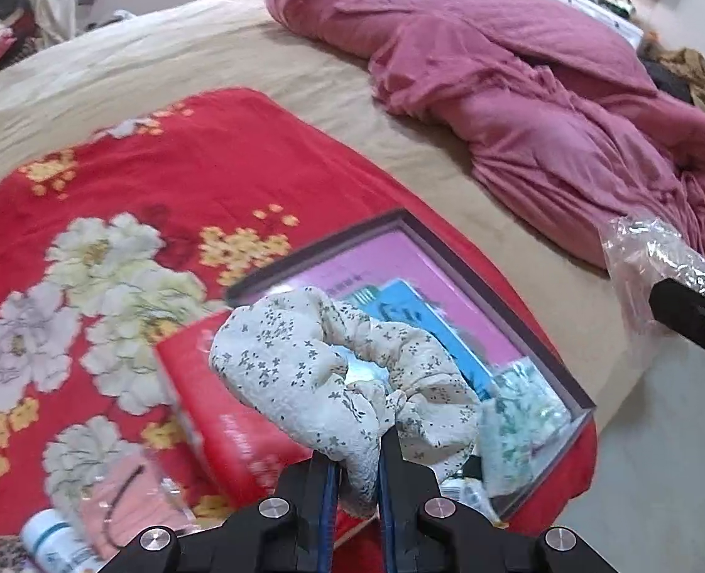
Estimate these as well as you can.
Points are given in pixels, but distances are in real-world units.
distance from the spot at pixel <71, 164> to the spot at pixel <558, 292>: 72.2 centimetres
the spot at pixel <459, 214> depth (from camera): 49.7 centimetres
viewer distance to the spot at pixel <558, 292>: 44.0 centimetres
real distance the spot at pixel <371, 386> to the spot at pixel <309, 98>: 68.4 centimetres
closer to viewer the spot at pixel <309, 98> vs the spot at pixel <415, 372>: the spot at pixel <415, 372>
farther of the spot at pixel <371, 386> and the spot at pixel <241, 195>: the spot at pixel <241, 195>
